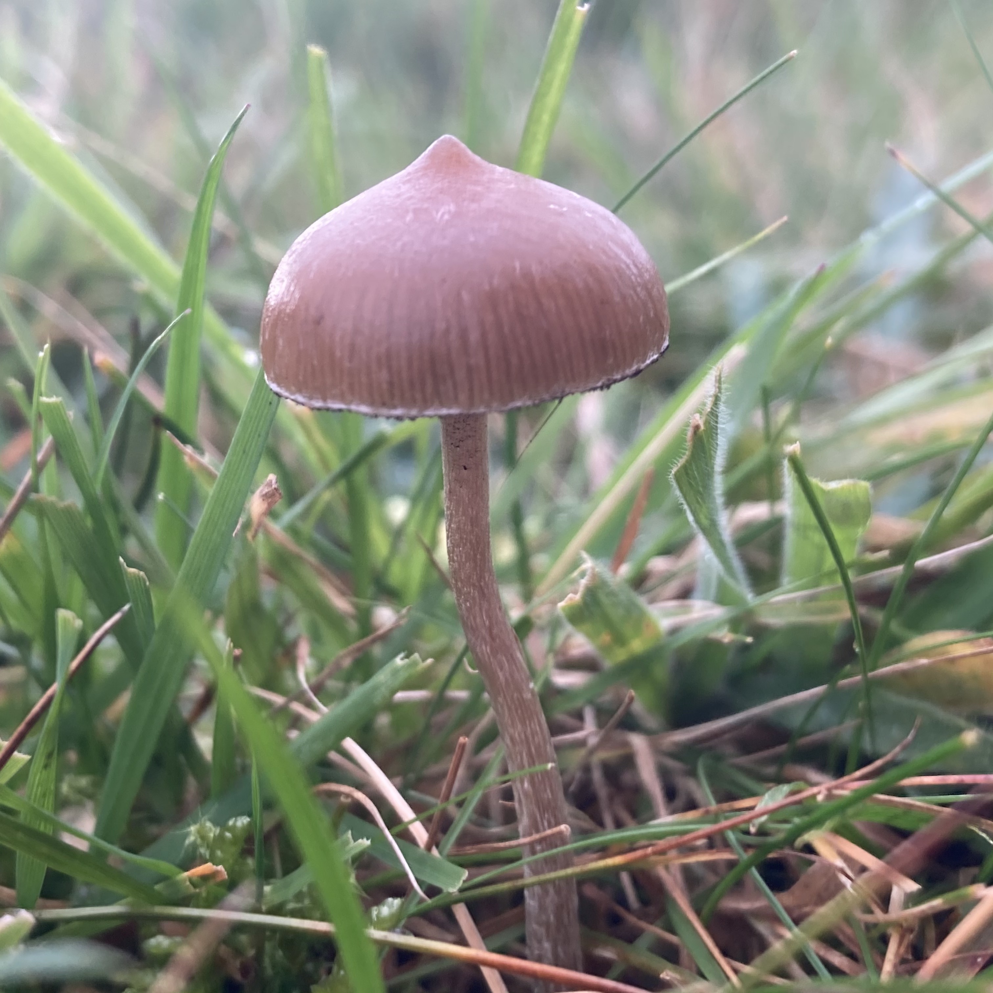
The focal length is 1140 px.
**Question:** Measure the mushroom for me, longest side. Measure in centimeters. Round it. Write numbers in words.
**Answer:** Four centimetres.

**Question:** So which is further, the grass blade at (346, 422) or the thin brown twig at (742, 817)?
**Answer:** The grass blade.

**Question:** Does the mushroom stretch wider than 0.9 centimetres? Yes or no?
**Answer:** Yes.

**Question:** What is the maximum extent of the mushroom stem at (508, 684), in centimeters? Round it. Write numbers in words.
**Answer:** Four centimetres.

